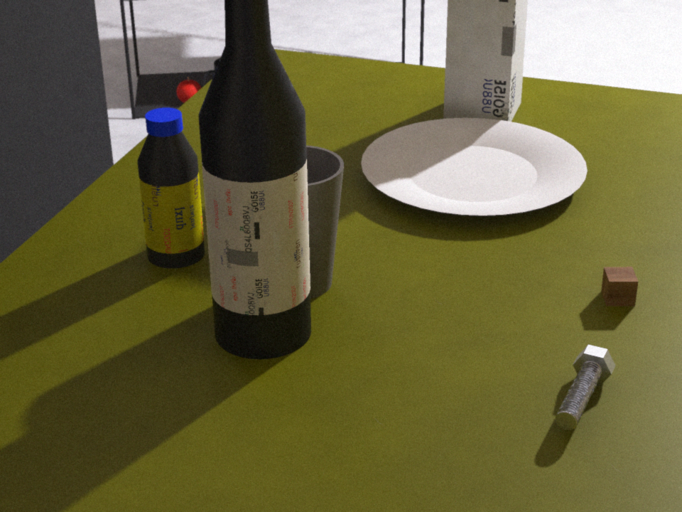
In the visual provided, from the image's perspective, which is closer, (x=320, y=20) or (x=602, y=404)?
(x=602, y=404)

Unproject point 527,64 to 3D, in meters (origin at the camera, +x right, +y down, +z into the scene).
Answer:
(0.495, -0.508, 3.190)

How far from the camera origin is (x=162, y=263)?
3.392 feet

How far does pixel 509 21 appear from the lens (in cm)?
122.2

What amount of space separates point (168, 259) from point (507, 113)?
43.2 cm

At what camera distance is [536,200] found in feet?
3.647

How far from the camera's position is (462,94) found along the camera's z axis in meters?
1.277

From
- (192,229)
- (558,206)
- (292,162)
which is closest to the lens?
(292,162)

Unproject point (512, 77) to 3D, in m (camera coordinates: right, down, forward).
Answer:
(0.180, -0.187, 1.261)

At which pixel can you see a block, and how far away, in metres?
(619, 286), 0.966 metres

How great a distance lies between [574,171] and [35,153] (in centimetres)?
68.7

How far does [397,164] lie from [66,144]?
55.1 cm

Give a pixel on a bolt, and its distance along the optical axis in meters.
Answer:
(584, 384), 0.850 meters

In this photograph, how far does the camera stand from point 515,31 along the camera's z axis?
1.235 metres

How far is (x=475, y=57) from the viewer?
125.2 centimetres

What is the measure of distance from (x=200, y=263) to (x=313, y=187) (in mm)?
163

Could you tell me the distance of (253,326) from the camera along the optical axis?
2.954 ft

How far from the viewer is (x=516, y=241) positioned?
1070mm

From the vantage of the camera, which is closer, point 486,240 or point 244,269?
point 244,269
